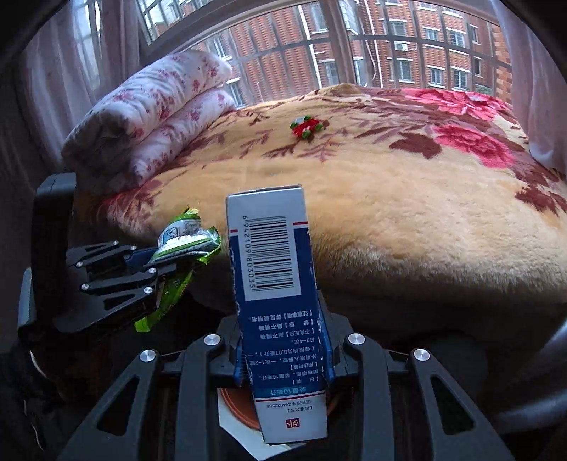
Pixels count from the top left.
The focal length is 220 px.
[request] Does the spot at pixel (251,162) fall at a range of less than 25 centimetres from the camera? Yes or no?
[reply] no
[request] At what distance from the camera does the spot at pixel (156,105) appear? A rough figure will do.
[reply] 40 centimetres
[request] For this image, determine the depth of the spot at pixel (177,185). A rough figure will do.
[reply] 34 centimetres
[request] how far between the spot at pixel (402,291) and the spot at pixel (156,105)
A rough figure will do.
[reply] 64 centimetres
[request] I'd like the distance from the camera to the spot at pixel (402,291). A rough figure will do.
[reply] 17 centimetres
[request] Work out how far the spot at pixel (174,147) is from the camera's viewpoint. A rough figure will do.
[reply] 51 centimetres
